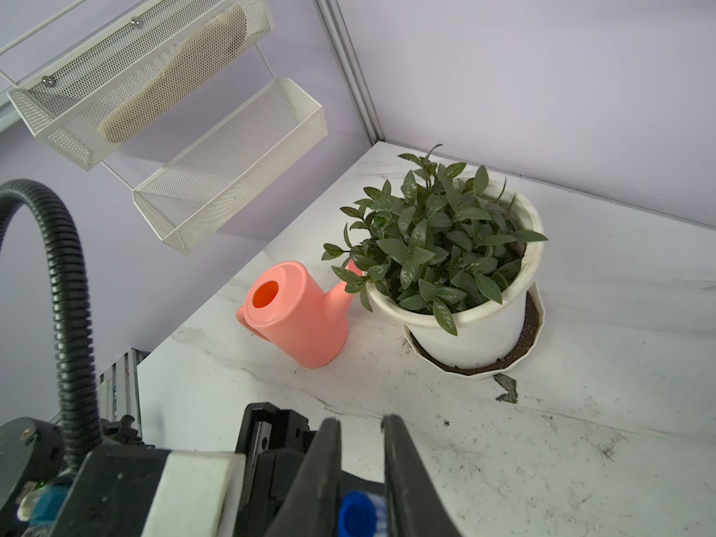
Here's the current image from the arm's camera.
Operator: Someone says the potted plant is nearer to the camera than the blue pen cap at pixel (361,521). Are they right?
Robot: No
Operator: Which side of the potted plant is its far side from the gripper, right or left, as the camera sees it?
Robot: Right
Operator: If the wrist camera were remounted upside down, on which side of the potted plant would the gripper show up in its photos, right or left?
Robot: Right
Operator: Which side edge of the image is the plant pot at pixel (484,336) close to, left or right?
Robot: Right
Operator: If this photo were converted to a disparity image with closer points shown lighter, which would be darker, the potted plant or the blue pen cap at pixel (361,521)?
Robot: The potted plant
